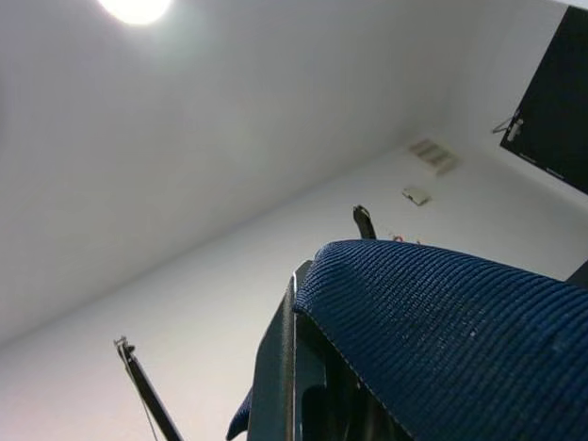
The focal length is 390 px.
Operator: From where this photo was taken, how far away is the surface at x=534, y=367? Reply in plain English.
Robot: Close to 5.5 centimetres.
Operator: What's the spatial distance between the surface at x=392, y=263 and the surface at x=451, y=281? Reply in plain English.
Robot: 1.2 centimetres
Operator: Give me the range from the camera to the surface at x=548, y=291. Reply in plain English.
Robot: That's 6.2 centimetres.
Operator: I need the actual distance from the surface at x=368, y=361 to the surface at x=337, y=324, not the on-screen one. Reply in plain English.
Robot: Around 0.8 centimetres, point to point.
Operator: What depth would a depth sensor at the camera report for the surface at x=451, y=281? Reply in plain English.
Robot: I'd estimate 6.8 centimetres.
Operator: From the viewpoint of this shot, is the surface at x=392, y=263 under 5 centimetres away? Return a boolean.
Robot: false
